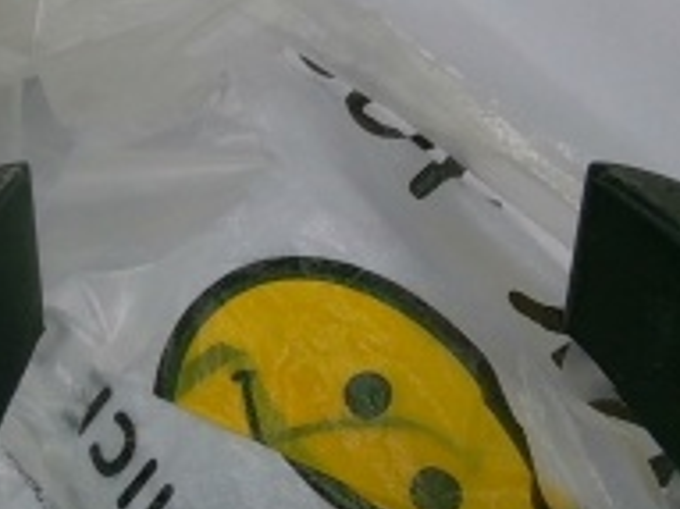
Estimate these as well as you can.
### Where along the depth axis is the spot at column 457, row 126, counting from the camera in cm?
The depth is 14.9 centimeters.

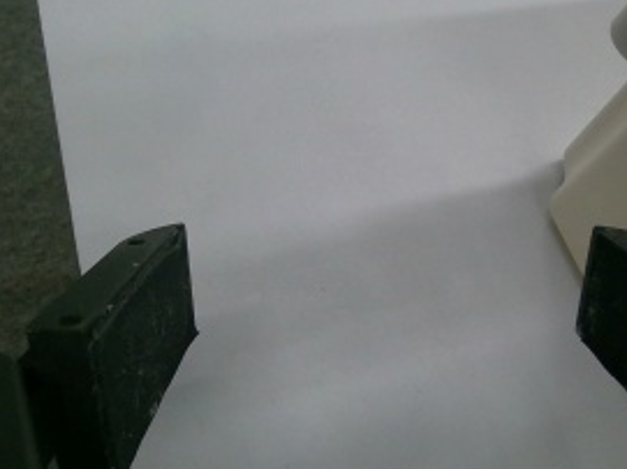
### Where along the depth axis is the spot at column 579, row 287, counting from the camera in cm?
The depth is 14.9 centimeters.

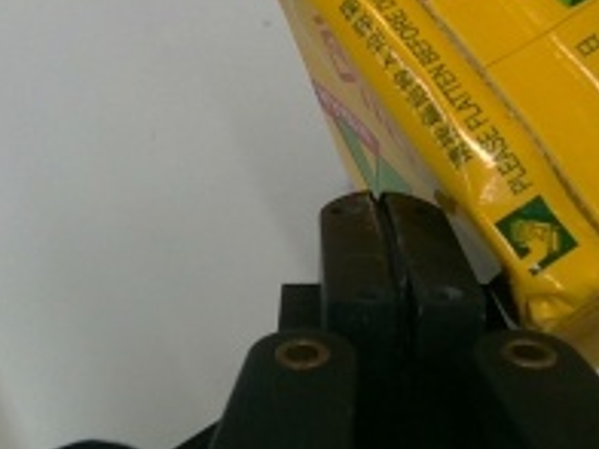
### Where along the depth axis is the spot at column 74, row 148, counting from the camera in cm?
The depth is 20.9 centimeters.

